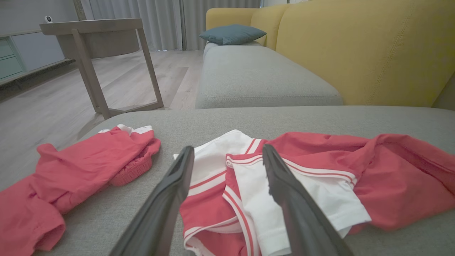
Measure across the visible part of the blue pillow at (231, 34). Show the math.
Physical size ≈ 65.2 cm
Edges: (199, 36), (265, 33)
Size in the image = √((265 − 199)² + (36 − 33)²) = 66 px
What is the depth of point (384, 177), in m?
0.193
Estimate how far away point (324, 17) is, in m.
0.824
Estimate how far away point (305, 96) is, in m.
0.627
